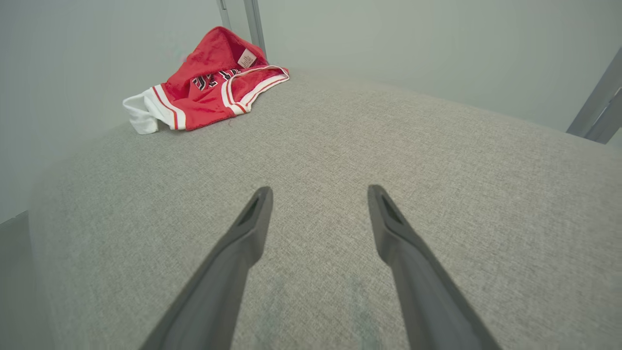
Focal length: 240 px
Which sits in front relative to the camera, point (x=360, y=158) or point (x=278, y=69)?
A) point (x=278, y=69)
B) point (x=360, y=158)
B

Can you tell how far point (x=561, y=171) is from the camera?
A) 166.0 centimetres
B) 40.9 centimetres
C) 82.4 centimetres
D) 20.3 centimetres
D

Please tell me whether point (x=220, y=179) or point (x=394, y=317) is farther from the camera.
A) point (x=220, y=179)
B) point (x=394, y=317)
A

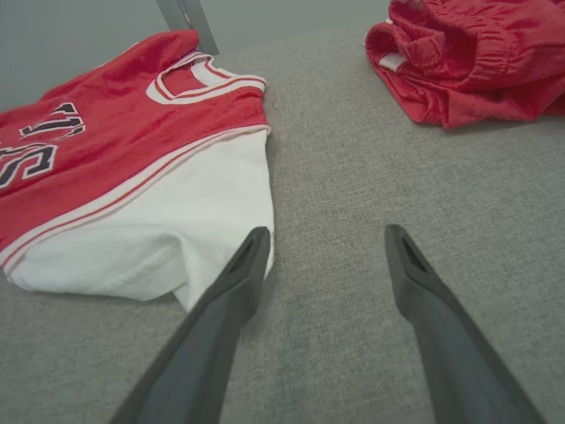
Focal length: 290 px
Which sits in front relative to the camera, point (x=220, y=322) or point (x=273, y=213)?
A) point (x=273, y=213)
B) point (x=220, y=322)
B

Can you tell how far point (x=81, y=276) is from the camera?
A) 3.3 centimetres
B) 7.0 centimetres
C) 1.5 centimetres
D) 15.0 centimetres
D

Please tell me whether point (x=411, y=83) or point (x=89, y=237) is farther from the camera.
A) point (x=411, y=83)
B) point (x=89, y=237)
A

